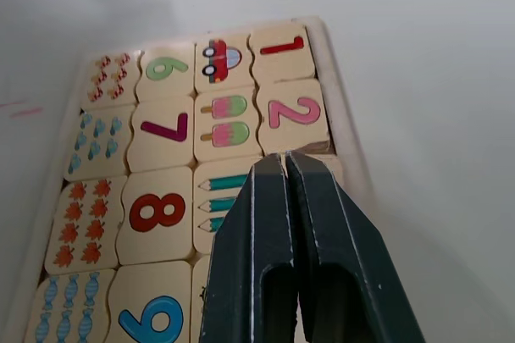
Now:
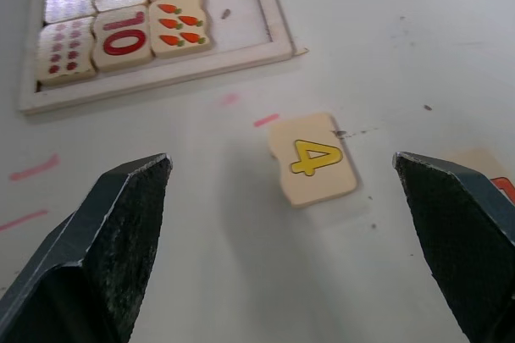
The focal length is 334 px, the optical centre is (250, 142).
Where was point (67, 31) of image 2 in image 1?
out of view
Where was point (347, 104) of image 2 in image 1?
out of view
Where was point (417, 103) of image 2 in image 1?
out of view
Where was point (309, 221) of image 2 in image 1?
out of view
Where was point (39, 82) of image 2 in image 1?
out of view
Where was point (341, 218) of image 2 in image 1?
out of view
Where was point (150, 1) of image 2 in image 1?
out of view
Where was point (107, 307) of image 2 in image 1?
on the gripper
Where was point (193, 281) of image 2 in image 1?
out of view
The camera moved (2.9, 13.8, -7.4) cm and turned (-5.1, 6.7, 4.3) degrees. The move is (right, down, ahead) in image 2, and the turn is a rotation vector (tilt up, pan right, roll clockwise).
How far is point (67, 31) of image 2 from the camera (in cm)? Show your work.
Match in image 1: out of view, so can't triangulate
Estimated depth ≈ 16.9 cm
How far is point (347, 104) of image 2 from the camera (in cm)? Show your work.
Match in image 1: out of view, so can't triangulate
Estimated depth ≈ 14.7 cm
